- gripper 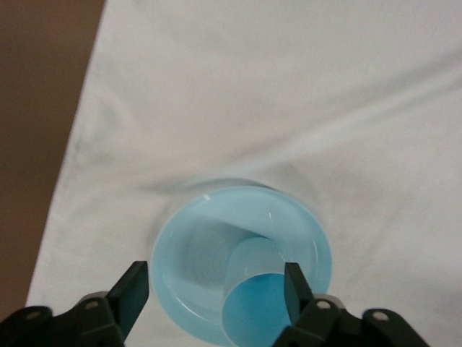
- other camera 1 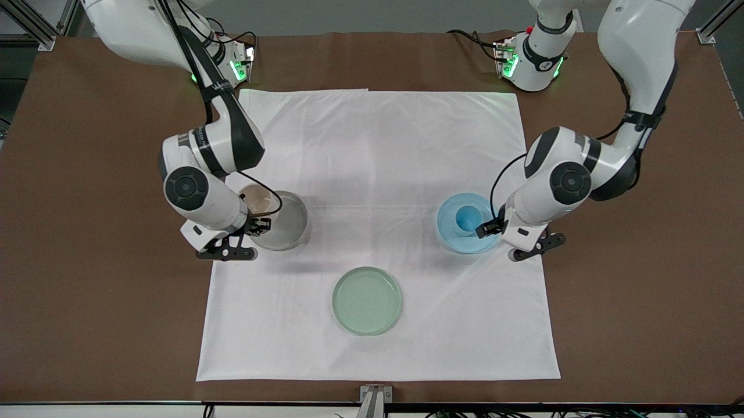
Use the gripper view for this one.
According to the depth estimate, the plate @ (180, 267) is 29.6 centimeters from the camera.
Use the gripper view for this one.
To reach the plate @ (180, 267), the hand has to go left.
